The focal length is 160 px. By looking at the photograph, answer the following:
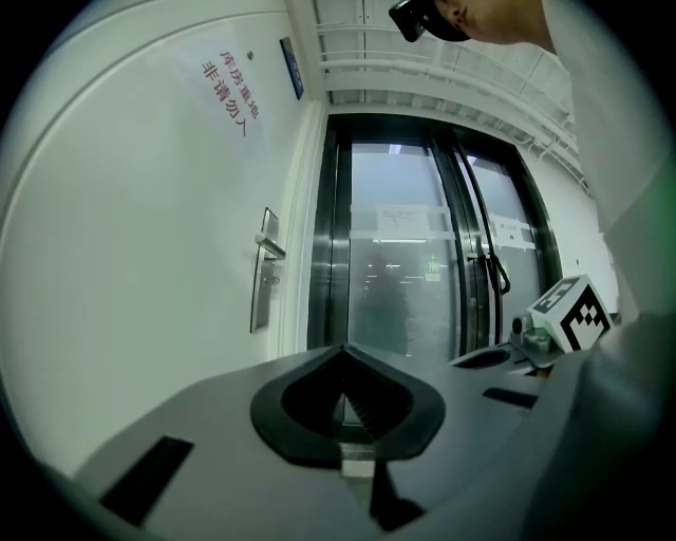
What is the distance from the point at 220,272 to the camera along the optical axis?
0.853 ft

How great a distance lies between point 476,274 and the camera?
0.785 meters

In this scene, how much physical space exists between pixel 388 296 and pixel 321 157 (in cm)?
92.1

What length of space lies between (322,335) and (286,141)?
84.3cm

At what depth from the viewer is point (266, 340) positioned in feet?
1.367

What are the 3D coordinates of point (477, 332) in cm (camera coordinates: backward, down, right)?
(-72.3, 36.7, 81.4)

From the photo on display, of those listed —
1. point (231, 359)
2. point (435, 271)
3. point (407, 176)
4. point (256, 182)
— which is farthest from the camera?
point (407, 176)

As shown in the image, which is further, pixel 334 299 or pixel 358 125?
pixel 358 125

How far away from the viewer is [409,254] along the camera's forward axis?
870mm

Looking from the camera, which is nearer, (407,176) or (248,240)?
(248,240)

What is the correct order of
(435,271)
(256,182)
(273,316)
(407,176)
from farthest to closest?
(407,176) > (435,271) > (273,316) > (256,182)

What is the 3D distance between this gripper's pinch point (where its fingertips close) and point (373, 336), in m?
0.793

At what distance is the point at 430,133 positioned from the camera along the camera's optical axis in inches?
38.70

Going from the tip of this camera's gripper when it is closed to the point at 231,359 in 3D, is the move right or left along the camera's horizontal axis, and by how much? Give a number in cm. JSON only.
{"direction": "left", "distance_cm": 23.1}

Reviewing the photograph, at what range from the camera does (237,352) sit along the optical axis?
0.959 feet

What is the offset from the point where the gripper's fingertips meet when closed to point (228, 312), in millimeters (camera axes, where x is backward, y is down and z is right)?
(-171, 33, -230)

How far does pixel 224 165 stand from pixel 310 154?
495 millimetres

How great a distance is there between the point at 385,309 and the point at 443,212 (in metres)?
0.717

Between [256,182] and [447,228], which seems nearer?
[256,182]

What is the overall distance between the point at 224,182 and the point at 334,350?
34.4 cm

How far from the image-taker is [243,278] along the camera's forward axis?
331 mm

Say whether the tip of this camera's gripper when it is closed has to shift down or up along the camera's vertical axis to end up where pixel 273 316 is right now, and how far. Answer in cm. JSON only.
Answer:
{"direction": "down", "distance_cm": 8.3}

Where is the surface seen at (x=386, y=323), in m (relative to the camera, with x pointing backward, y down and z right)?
(-0.821, 0.294, 0.257)

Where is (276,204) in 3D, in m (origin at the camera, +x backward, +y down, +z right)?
(-0.460, -0.204, -0.194)

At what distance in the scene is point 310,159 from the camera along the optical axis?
616mm

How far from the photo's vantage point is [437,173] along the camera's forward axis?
950mm

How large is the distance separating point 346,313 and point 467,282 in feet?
2.334
